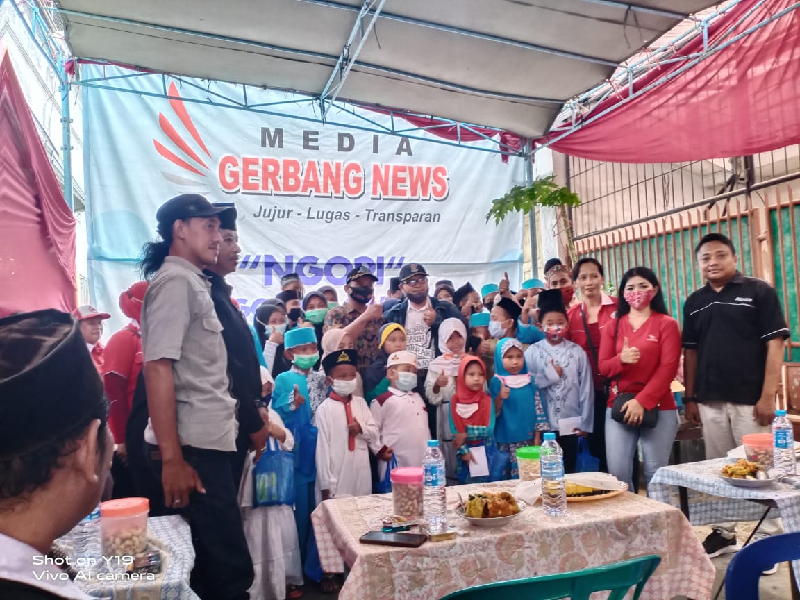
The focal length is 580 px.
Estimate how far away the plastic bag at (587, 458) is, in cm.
380.9
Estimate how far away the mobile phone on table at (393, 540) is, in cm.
187.0
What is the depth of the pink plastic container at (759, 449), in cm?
252.9
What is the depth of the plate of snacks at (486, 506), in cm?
203.9
